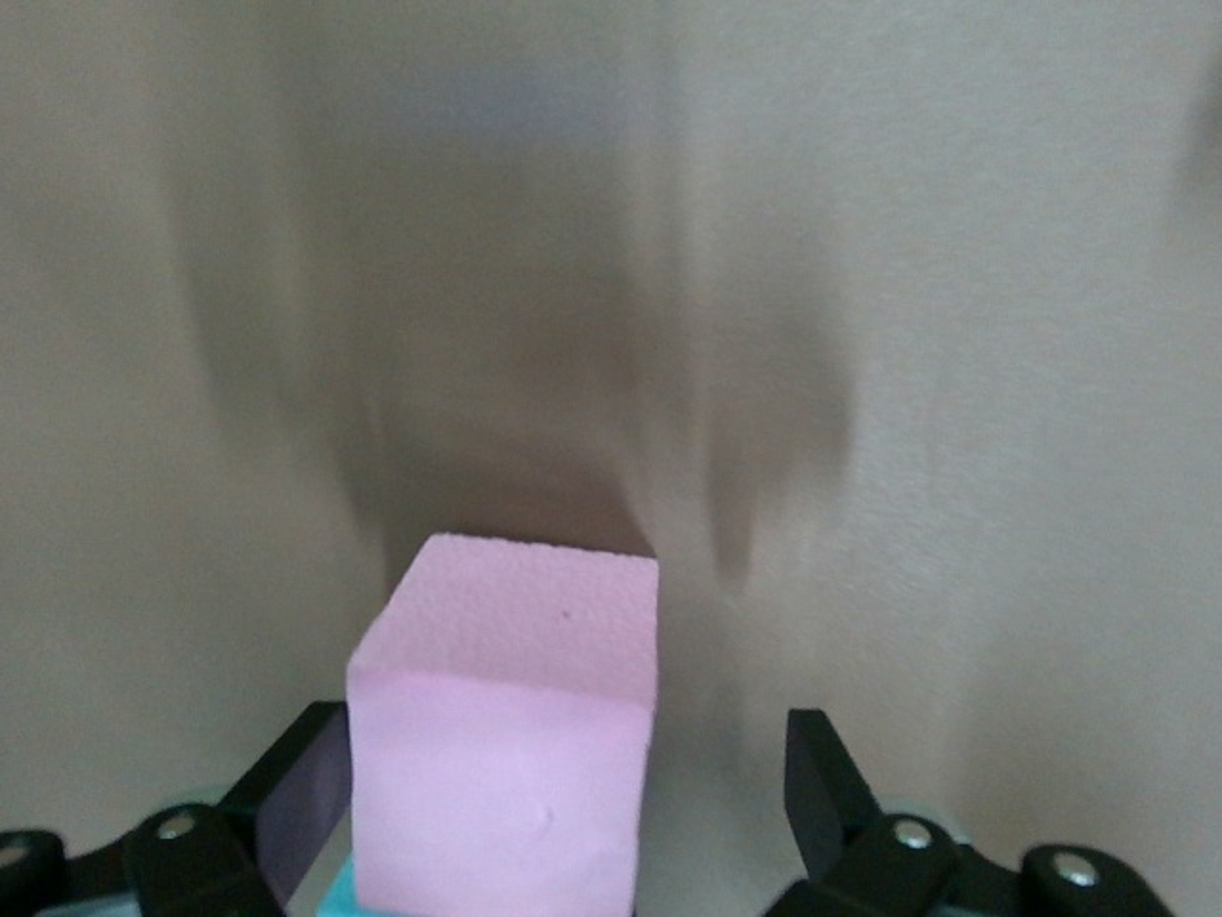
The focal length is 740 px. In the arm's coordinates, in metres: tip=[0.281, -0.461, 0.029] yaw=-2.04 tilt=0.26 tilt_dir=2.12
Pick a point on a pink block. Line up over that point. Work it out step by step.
Pink block: at (503, 679)
Spot straight below the gripper: (570, 746)
Offset right in the picture ~ -0.006 m
Offset up in the picture ~ 0.034 m
Picture right, in the arm's axes = (cos(yaw), sin(yaw)) = (cos(-2.04), sin(-2.04)) = (-0.452, -0.892)
Picture up, in the arm's axes = (-sin(yaw), cos(yaw)) = (0.892, -0.452)
Move = offset right * picture right + offset up * picture up = -0.006 * (-0.452, -0.892) + 0.034 * (0.892, -0.452) = (0.033, -0.010) m
Target = tip + move = (0.281, -0.461) + (0.033, -0.010) = (0.314, -0.471) m
Distance to move = sqrt(0.033**2 + (-0.010)**2) = 0.034 m
Lined up to begin with (within 0.02 m)? 0.034 >= 0.02, so no
